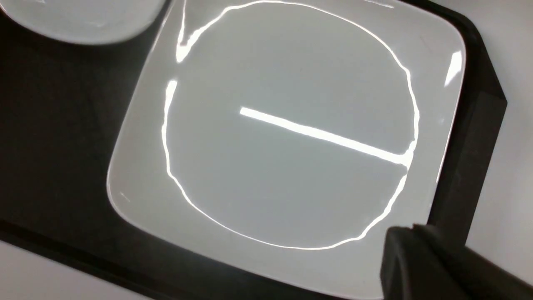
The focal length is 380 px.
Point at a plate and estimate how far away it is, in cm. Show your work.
Pixel: (282, 142)
Endpoints: (139, 80), (439, 171)
Apparent span = sqrt((439 - 139)^2 + (171 - 80)^2) = 313 px
Physical span ≈ 25.9 cm
Distance from the camera = focal length * physical span / apparent span = 380 * 25.9 / 313 = 31.4 cm
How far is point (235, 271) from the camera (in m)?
0.292
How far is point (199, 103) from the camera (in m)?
0.308
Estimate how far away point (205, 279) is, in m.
0.289
